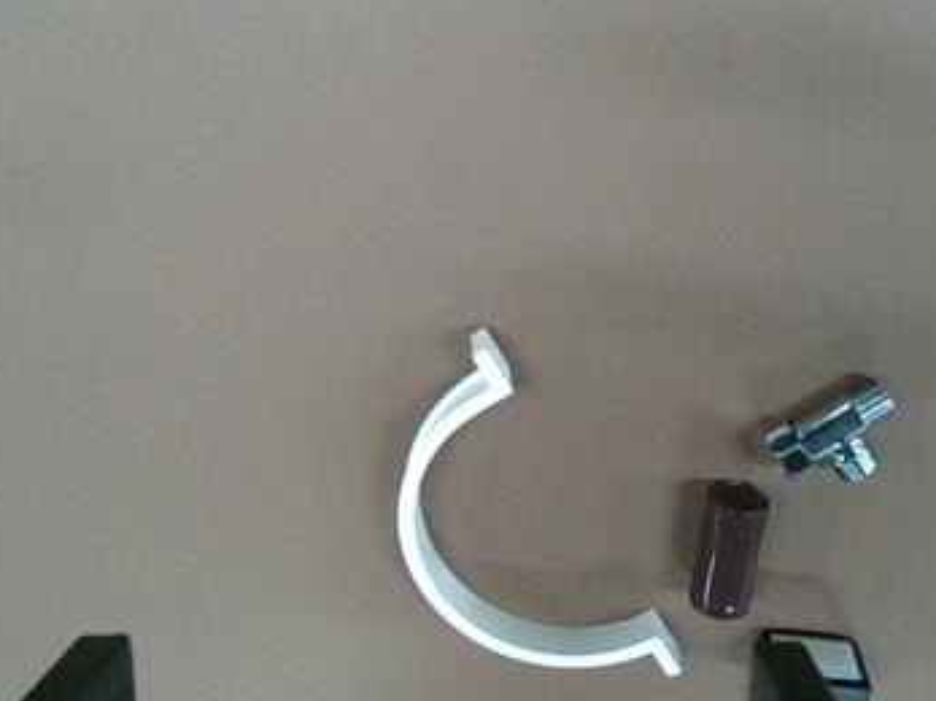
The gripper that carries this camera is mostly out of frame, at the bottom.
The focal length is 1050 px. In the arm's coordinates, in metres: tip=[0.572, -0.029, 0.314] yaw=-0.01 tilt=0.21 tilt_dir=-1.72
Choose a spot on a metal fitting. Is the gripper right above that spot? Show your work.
Metal fitting: at (826, 432)
Going straight down, the gripper lands at: (504, 233)
Gap right in the picture ≈ 0.146 m
Gap up in the picture ≈ -0.092 m
Picture right, in the arm's axes = (cos(yaw), sin(yaw)) = (cos(-0.01), sin(-0.01)) = (1.000, -0.010)
Picture up, in the arm's axes = (-sin(yaw), cos(yaw)) = (0.010, 1.000)
Move = gap right × picture right + gap up × picture up = 0.146 × (1.000, -0.010) + (-0.092) × (0.010, 1.000) = (0.145, -0.093) m
New position = tip + move = (0.572, -0.029) + (0.145, -0.093) = (0.717, -0.122) m
Distance to move = √(0.145² + (-0.093)²) = 0.172 m
Lined up (within 0.02 m)? 0.172 ≥ 0.02, so no
